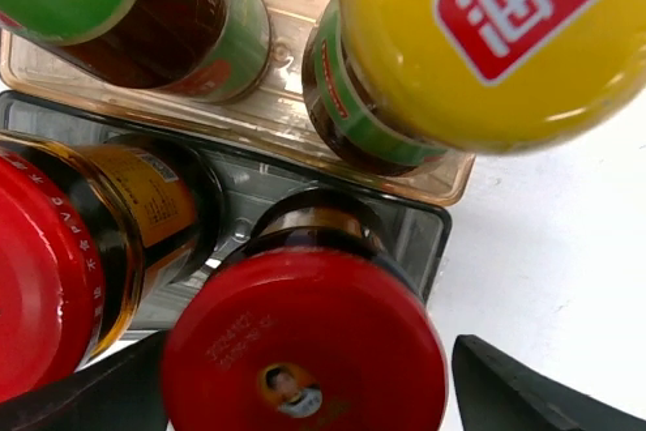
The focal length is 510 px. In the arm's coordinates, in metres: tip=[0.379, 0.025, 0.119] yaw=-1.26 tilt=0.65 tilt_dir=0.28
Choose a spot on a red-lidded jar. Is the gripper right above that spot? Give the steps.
Red-lidded jar: pixel (303, 374)
Where the gripper would land: (316, 343)
Offset right in the picture: about -0.003 m
Offset up in the picture: about 0.007 m, ignoring height (the point only appears below the landing spot because of the viewpoint)
Picture right, in the arm's axes = (cos(yaw), sin(yaw)) = (cos(-1.26), sin(-1.26)) = (0.306, -0.952)
Picture up, in the arm's axes = (-sin(yaw), cos(yaw)) = (0.952, 0.306)
Move = offset right * picture right + offset up * picture up = -0.003 * (0.306, -0.952) + 0.007 * (0.952, 0.306) = (0.006, 0.005) m
Target = tip + move = (0.379, 0.025) + (0.006, 0.005) = (0.385, 0.030) m
Length of the move = sqrt(0.006^2 + 0.005^2) = 0.008 m
Lined up (within 0.02 m)? 0.008 < 0.02, so yes
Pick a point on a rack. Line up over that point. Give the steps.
Rack: pixel (249, 114)
Where the gripper would land: (316, 343)
Offset right in the picture: about -0.028 m
Offset up in the picture: about 0.071 m
Picture right, in the arm's axes = (cos(yaw), sin(yaw)) = (cos(-1.26), sin(-1.26)) = (0.306, -0.952)
Picture up, in the arm's axes = (-sin(yaw), cos(yaw)) = (0.952, 0.306)
Move = offset right * picture right + offset up * picture up = -0.028 * (0.306, -0.952) + 0.071 * (0.952, 0.306) = (0.059, 0.048) m
Target = tip + move = (0.379, 0.025) + (0.059, 0.048) = (0.438, 0.073) m
Length of the move = sqrt(0.059^2 + 0.048^2) = 0.076 m
Lined up to begin with (within 0.02 m)? 0.076 >= 0.02, so no
